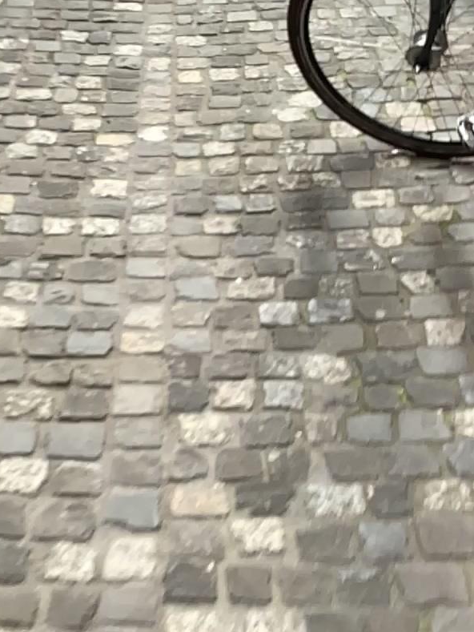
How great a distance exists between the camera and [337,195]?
319 cm

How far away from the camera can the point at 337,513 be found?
218 cm

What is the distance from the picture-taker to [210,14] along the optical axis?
14.4 feet

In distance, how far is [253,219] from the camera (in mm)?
3095

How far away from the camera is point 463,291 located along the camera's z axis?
9.11 feet

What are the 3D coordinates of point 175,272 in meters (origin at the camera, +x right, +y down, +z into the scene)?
(-0.14, -0.10, 2.87)

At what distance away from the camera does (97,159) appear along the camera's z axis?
3.38m

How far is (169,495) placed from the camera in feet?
7.26

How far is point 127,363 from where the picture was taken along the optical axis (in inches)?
101

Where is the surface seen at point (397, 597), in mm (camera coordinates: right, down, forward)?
(247, 435, 2005)

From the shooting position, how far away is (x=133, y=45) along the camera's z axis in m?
4.13
